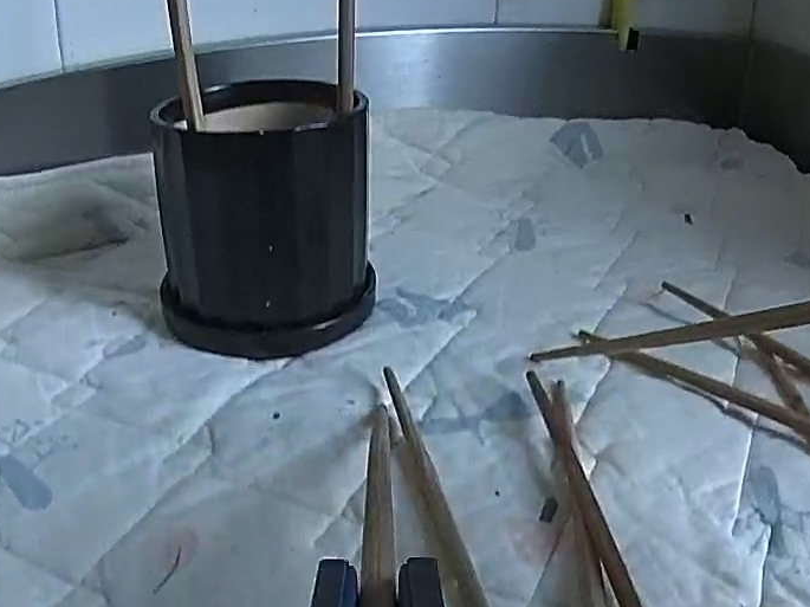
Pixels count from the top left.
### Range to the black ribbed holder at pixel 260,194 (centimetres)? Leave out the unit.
30

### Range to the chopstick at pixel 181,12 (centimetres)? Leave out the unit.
26

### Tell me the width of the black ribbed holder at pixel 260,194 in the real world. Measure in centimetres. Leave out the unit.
10

